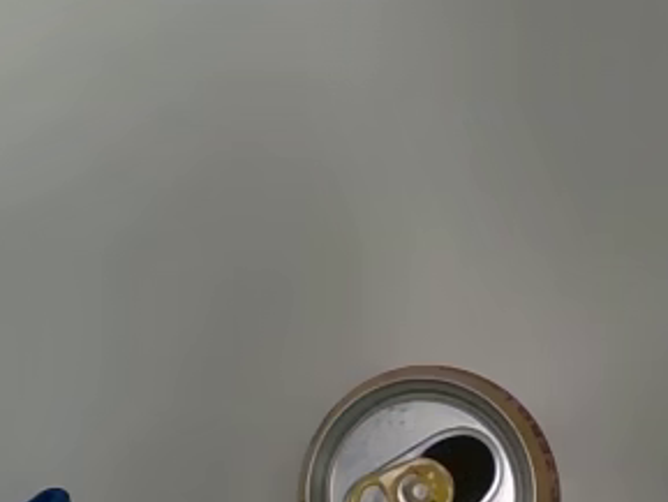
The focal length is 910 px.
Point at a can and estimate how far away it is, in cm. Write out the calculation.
Position in the image: (405, 498)
Opposite edges: (301, 500), (560, 500)
Span in the image = 560 - 301 = 259 px
True span: about 6.3 cm
Distance = focal length * true span / span in the image = 910 * 6.3 / 259 = 22.1 cm
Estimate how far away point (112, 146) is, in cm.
39.6
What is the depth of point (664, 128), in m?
0.367
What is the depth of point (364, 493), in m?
0.215
